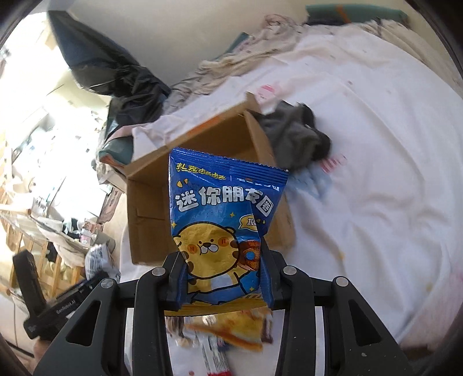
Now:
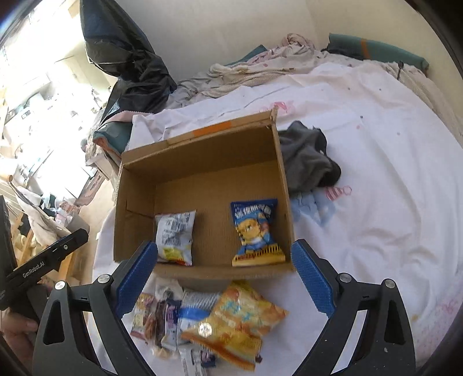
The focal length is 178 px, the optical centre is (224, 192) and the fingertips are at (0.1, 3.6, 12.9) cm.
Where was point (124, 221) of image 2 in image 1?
[137, 227]
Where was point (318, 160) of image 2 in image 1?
[304, 135]
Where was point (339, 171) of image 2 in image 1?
[329, 142]
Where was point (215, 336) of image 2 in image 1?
[220, 323]
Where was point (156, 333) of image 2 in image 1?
[179, 324]
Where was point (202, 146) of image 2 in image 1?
[195, 143]
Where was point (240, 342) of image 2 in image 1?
[244, 325]
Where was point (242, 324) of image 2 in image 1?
[243, 309]
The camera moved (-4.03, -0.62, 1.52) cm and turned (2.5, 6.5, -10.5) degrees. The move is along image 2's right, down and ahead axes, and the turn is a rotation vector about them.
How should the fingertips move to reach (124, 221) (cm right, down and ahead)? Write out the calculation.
In image 1: (137, 227)
Lens distortion: too large to triangulate
Depth ~ 28.1 cm
Right of the camera ~ -18.0 cm
Down from the camera ~ 5.2 cm
Offset = (right, down, depth) - fingertips = (-18.0, 5.2, 28.1) - (0.1, 3.6, 12.9) = (-18.1, 1.6, 15.2) cm
Between the fingers? no
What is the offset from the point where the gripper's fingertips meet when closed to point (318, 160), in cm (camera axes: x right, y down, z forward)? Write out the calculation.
In image 1: (304, 135)
Lens distortion: significant, but it mostly cancels in the depth
Without the rotation = (304, 135) rotated by (-2.5, -6.5, 10.5) degrees = (288, 159)
Parallax in x = 288 - 318 = -30 px
Pixels from centre = 288 - 224 = 64 px
Depth = (focal length * move right - pixels from centre * move ahead) / parallax = (178 * (-4.03) - 64 * 1.52) / (-30) = (-717.34 - 97.28) / (-30) = -814.62 / (-30) = 27.2 cm
Right of the camera ~ 16.1 cm
Down from the camera ~ -5.5 cm
Offset = (right, down, depth) - fingertips = (16.1, -5.5, 27.2) - (0.1, 3.6, 12.9) = (16.0, -9.1, 14.3) cm
Between the fingers? no
